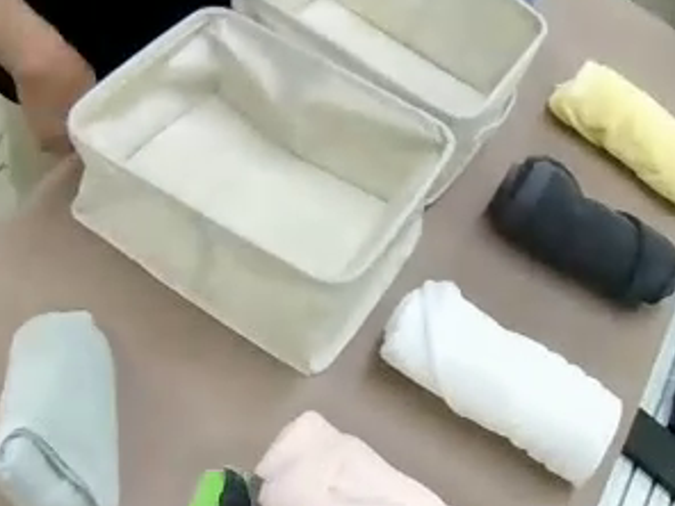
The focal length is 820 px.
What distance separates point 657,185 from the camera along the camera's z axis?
3.024 ft

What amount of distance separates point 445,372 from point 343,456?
0.386 feet

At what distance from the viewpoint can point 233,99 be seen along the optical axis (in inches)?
32.29

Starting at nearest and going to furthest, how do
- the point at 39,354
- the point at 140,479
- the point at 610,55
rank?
the point at 39,354 < the point at 140,479 < the point at 610,55

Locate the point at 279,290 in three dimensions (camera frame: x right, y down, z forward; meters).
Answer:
(-0.046, 0.029, 0.636)

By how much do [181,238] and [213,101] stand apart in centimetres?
21.8

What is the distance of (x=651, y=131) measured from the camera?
913 millimetres

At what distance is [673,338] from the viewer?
1.01m

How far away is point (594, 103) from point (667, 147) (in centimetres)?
10.1

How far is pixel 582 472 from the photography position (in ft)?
2.14

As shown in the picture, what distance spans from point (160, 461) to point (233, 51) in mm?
382

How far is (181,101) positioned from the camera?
0.80m

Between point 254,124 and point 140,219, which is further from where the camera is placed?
point 254,124

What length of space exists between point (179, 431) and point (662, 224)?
23.58 inches

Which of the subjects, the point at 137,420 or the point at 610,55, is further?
the point at 610,55

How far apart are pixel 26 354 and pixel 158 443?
0.14 m

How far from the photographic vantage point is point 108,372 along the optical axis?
62.5 cm

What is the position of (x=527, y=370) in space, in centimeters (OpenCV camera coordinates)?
(15.6, 9.7, 66.3)

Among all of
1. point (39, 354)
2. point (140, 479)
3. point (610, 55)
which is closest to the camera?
point (39, 354)

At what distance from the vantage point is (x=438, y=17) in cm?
89.2

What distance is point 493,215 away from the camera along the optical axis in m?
0.83

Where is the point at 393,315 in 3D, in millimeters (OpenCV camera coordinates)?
(47, 53, 693)
